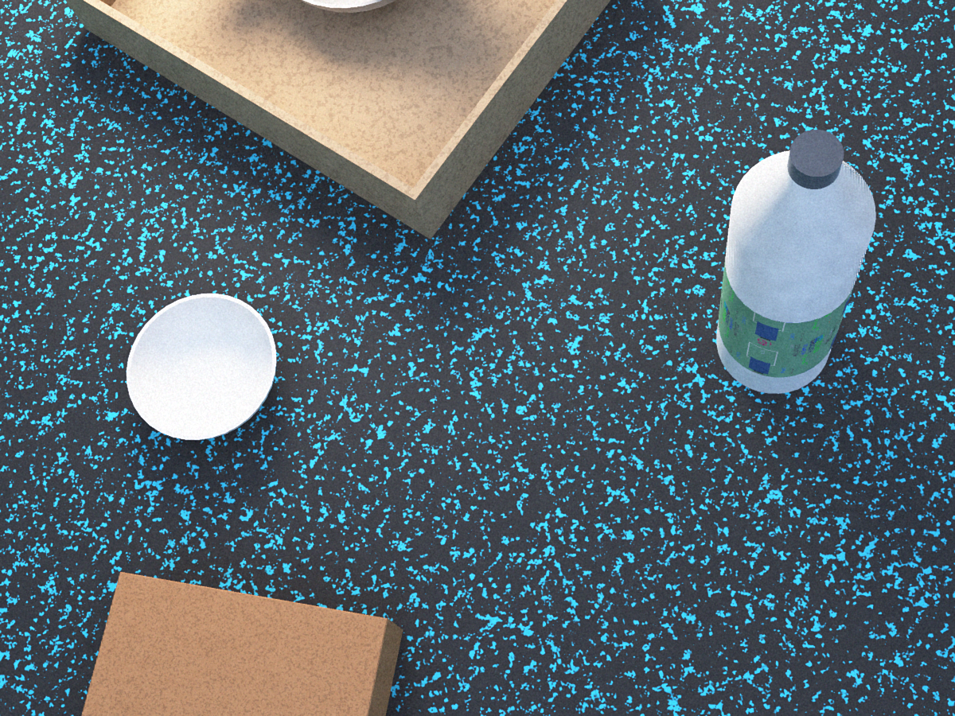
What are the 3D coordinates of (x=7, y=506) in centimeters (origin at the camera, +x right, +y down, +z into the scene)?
(-38.3, 12.1, 108.1)

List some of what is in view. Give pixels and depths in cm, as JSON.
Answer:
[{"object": "bottle", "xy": [792, 262], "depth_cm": 80.6}]

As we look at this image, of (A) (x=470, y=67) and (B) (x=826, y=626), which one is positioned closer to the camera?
(B) (x=826, y=626)

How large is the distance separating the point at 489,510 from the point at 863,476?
0.28 m

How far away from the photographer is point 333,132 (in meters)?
1.15

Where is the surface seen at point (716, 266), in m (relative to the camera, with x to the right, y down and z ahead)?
(0.193, -0.073, 1.070)

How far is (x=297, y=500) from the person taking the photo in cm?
105.1

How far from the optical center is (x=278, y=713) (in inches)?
36.89

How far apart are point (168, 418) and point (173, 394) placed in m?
0.03

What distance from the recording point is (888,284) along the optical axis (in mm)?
1046

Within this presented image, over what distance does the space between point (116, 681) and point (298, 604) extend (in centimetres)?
14.3

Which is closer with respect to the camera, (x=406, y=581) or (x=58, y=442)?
(x=406, y=581)

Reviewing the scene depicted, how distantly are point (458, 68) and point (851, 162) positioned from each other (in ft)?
1.13

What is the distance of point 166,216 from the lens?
3.775 feet

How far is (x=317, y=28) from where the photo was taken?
1.19 meters

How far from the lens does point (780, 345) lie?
92.7 cm

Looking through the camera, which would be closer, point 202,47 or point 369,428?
point 369,428

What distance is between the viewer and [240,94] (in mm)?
1094
